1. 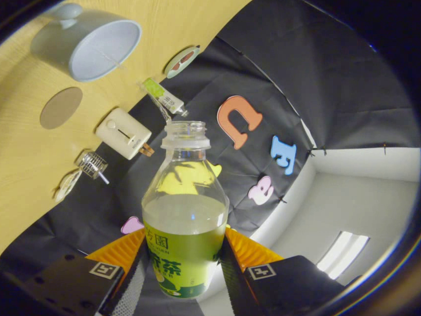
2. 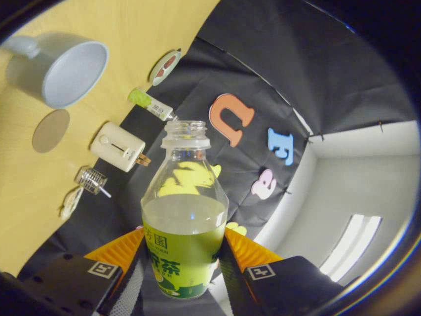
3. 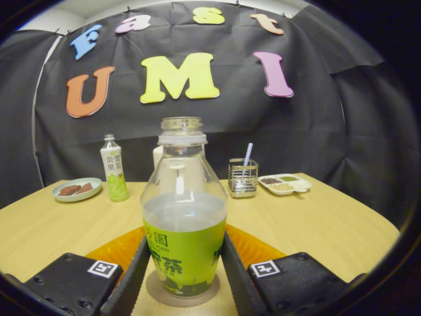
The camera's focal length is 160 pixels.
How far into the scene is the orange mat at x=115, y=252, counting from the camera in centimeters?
7.6cm
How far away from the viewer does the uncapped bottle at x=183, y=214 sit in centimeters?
8.8cm
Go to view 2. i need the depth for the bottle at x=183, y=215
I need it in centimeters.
8.6cm
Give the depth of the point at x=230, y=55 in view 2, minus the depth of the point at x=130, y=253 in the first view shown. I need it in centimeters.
80.0cm
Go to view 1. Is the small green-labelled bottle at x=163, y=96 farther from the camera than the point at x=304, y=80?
no
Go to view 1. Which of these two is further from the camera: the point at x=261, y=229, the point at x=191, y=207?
the point at x=261, y=229
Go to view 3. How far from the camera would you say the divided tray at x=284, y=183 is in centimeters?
47.4cm
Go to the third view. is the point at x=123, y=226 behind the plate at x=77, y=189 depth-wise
no
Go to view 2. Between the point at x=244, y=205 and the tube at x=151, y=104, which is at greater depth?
the point at x=244, y=205
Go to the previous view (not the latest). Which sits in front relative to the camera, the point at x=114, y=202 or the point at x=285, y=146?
the point at x=114, y=202
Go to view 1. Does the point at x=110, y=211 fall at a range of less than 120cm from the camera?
yes
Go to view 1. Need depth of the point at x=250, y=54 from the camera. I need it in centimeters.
83.2cm
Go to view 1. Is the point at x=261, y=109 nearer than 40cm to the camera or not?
no
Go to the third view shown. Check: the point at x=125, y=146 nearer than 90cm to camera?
yes
